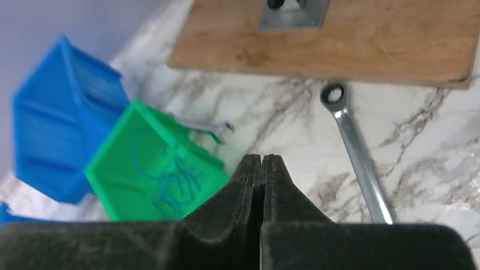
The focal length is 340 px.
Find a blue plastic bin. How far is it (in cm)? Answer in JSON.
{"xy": [58, 148], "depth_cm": 56.5}
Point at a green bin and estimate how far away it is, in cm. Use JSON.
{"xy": [148, 173], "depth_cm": 48.9}
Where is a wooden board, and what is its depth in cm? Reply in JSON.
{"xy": [407, 8], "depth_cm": 35.8}
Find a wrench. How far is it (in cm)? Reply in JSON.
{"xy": [333, 96], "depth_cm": 37.6}
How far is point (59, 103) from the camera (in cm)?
62.9
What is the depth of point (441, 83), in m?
0.315
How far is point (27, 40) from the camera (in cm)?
59.7
